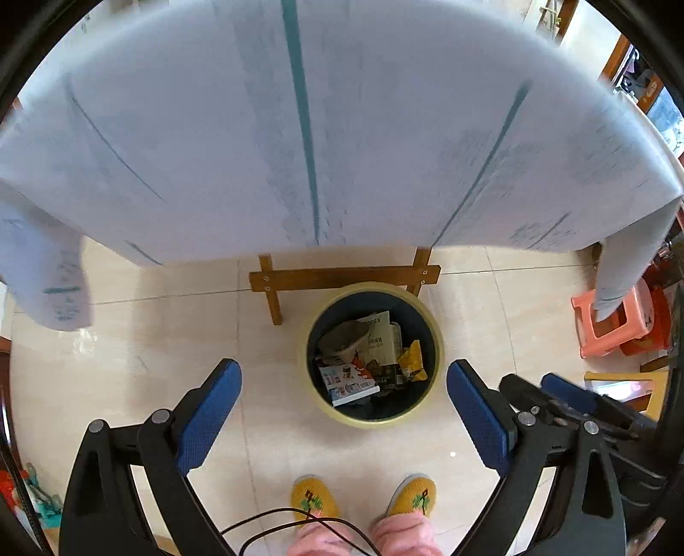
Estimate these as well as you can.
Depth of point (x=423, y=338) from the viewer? 45.0 centimeters
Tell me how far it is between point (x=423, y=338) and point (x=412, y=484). 38.9 centimeters
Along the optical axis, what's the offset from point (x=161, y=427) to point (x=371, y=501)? 43.8 centimeters
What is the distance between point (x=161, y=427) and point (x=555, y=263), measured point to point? 118.8 centimeters
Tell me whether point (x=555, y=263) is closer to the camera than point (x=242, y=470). nope
